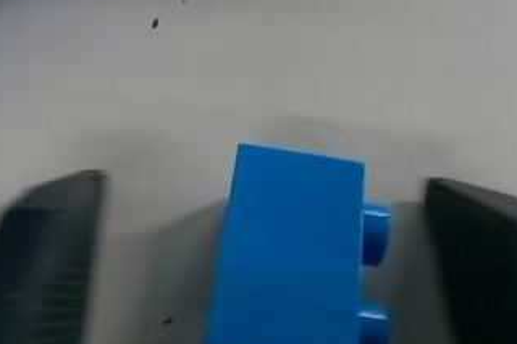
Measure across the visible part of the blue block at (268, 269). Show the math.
Real size ≈ 2.0 cm
Edges: (216, 262), (360, 283)
Size in pixels = √((360 - 216)² + (283 - 262)²) = 146 px
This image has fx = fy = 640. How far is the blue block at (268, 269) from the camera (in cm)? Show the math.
Distance from the camera = focal length × real size / size in pixels = 640 × 2.0 / 146 = 8.8 cm
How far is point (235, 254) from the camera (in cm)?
8.8
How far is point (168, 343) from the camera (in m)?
0.09
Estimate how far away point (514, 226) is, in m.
0.08
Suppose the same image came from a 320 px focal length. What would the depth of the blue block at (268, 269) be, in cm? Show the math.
Distance from the camera = focal length × real size / size in pixels = 320 × 2.0 / 146 = 4.4 cm
